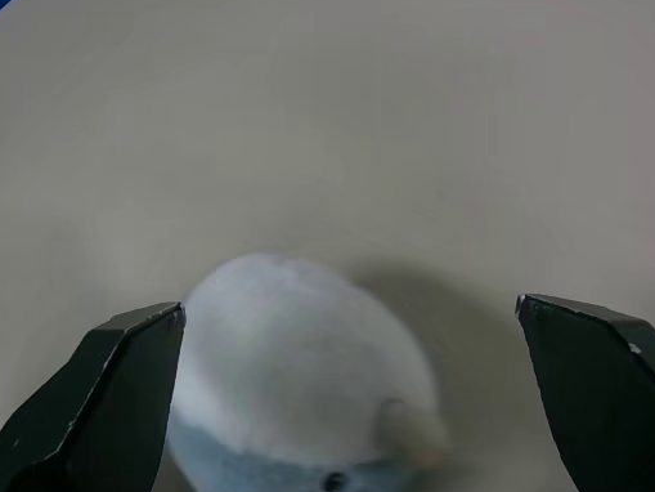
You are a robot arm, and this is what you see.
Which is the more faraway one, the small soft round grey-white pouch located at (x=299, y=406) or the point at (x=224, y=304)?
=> point at (x=224, y=304)
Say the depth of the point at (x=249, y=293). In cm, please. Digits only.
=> 14.4
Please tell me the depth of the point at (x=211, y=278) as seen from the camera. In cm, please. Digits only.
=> 15.3
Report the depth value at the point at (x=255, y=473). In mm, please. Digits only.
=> 121
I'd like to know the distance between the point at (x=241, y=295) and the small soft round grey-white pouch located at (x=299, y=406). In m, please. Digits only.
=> 0.037
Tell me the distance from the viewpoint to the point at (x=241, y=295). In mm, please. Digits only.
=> 144
